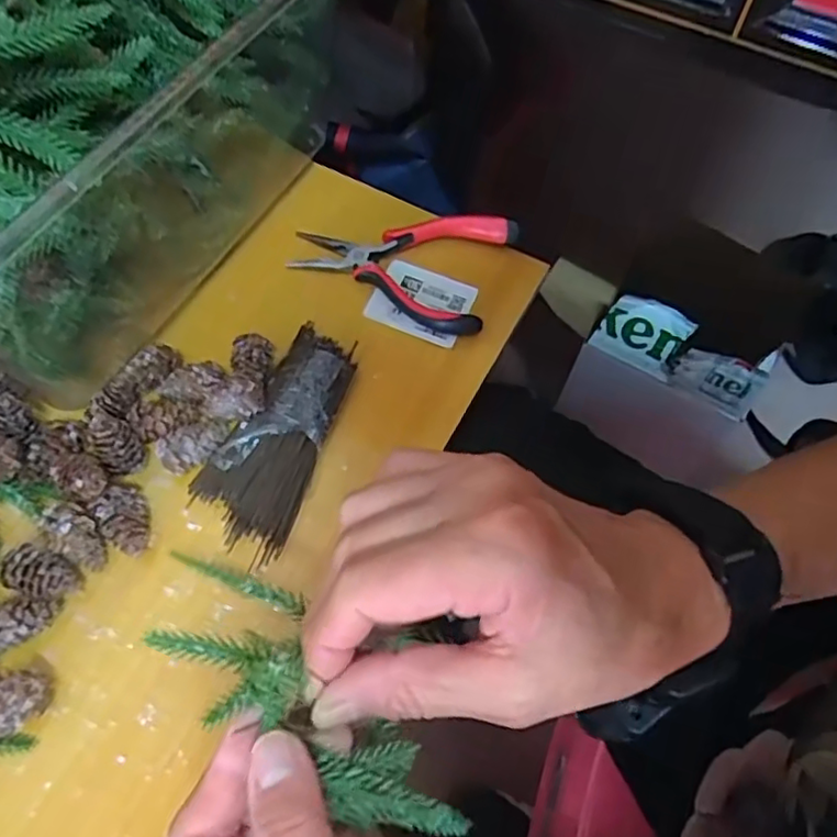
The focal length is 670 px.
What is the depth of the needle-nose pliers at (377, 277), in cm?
42.0
